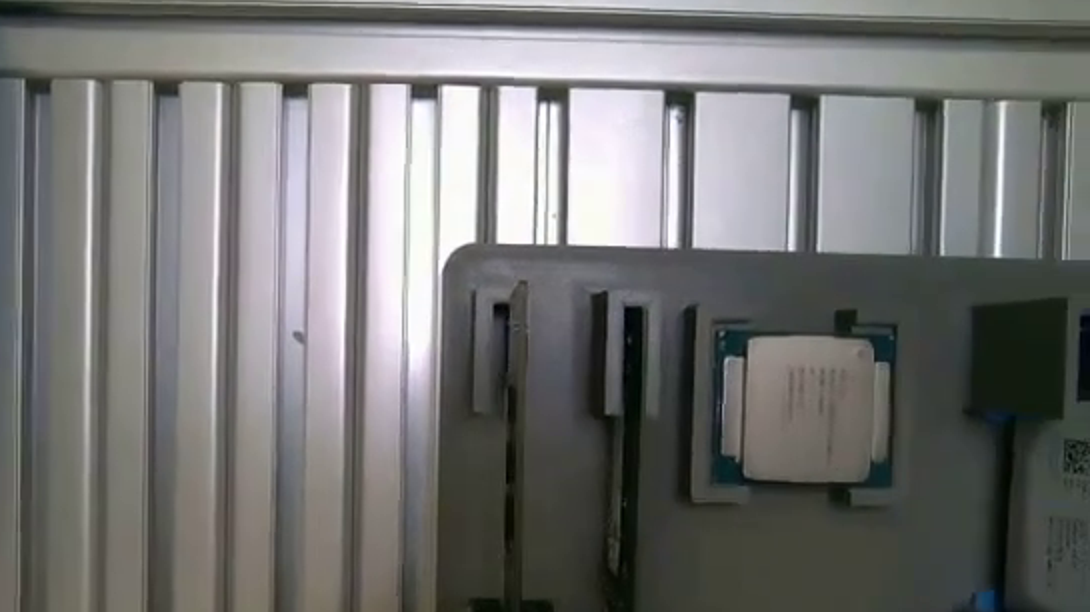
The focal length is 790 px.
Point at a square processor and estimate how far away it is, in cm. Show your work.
Pixel: (803, 401)
Opposite edges: (718, 404), (891, 407)
Span in the image = sqrt((891 - 718)^2 + (407 - 404)^2) = 173 px
True span: about 5.1 cm
Distance = focal length * true span / span in the image = 790 * 5.1 / 173 = 23.3 cm
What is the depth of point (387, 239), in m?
0.247
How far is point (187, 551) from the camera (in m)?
0.246
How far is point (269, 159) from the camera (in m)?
0.246
